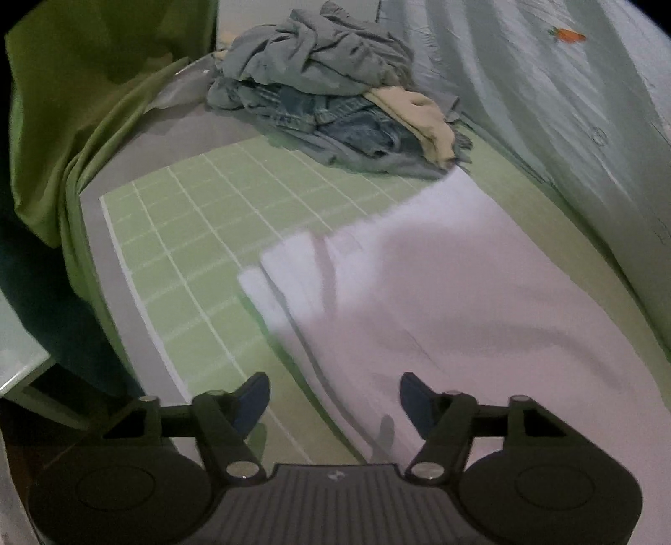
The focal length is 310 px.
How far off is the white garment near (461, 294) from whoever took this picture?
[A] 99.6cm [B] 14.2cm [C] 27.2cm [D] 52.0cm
C
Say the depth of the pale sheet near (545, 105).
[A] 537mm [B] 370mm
B
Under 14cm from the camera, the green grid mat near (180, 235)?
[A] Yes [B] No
B
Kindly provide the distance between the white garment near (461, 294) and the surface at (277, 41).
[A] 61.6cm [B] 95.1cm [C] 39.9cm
C
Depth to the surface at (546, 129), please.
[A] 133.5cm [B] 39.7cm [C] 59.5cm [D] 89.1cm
B
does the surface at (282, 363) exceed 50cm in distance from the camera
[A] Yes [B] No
B
